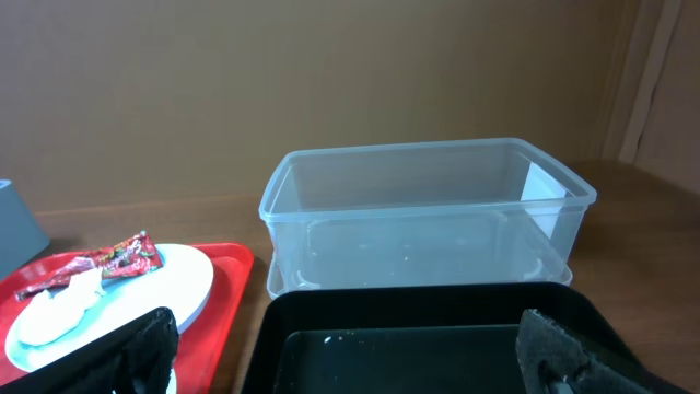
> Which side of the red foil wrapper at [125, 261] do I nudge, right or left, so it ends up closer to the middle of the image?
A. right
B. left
B
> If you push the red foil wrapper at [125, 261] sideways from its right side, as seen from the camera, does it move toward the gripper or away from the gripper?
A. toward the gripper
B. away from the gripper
B
